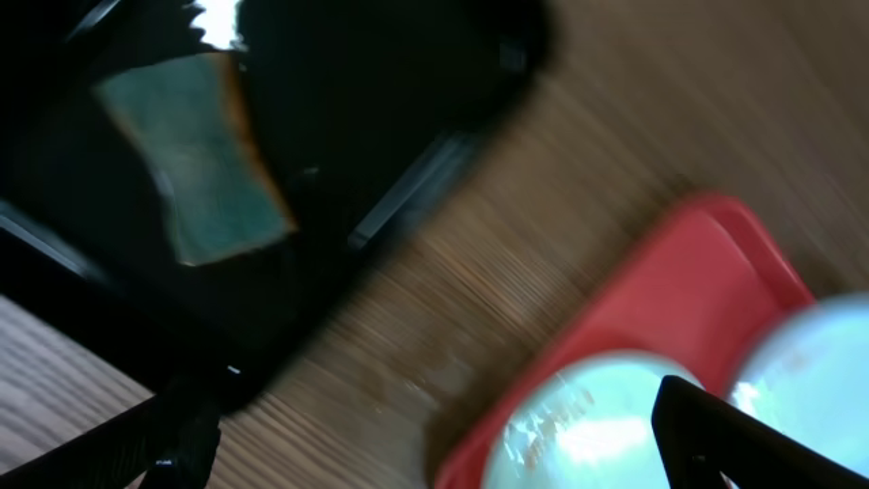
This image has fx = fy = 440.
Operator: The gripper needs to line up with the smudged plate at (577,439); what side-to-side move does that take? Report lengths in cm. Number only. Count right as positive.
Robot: +9.9
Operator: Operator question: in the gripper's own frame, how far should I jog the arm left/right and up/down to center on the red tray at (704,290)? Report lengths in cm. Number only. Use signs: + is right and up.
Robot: (+19.2, -9.4)
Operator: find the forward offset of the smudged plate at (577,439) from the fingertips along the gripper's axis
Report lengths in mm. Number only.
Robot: 143
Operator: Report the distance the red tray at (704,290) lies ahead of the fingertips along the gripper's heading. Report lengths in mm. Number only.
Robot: 197
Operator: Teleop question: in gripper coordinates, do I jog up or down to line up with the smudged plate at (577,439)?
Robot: down
